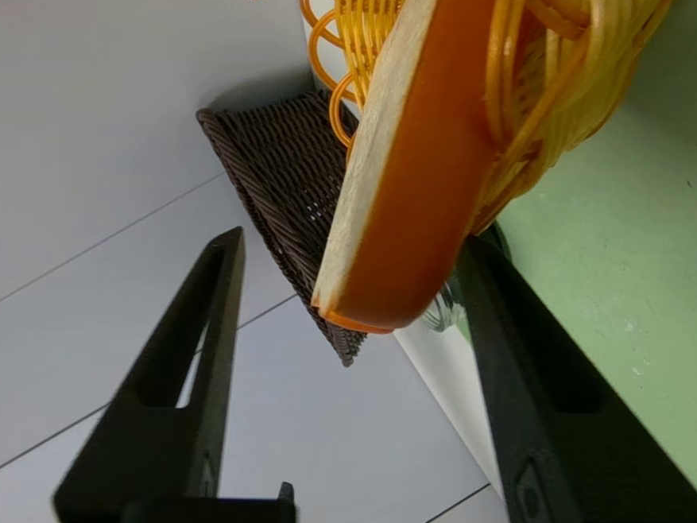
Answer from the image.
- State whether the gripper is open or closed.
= The gripper is open.
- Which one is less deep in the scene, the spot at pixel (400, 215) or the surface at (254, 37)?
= spot at pixel (400, 215)
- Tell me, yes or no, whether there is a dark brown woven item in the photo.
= Yes, there is a dark brown woven item in the photo.
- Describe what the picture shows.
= A black two-fingered gripper is near an orange object with a pale face, with yellow-orange woven wickerwork, a dark brown woven basket, a pale tiled surface and a light green surface around it.
